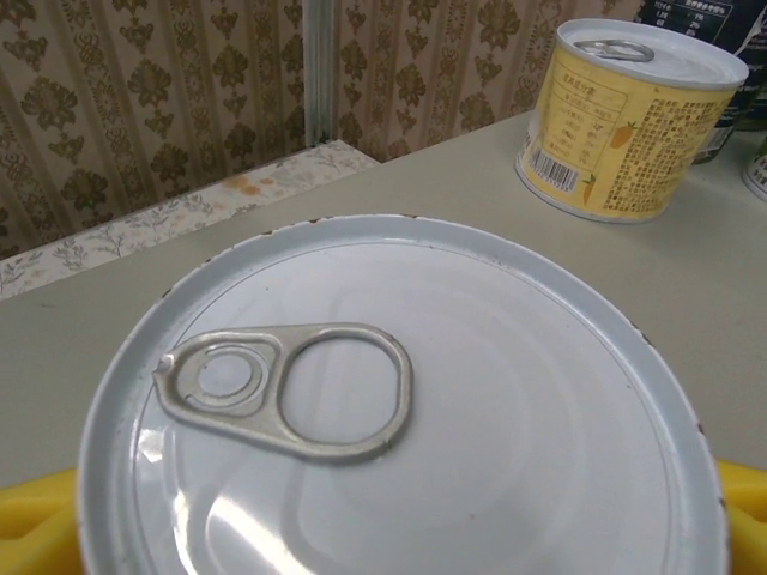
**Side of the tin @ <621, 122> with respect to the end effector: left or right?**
Right.

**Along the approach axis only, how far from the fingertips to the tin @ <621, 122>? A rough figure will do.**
0.12 meters.

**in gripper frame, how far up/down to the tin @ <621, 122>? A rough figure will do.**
0.05 meters up.

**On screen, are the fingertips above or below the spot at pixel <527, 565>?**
Above.

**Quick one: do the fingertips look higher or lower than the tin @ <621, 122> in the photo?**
Lower.

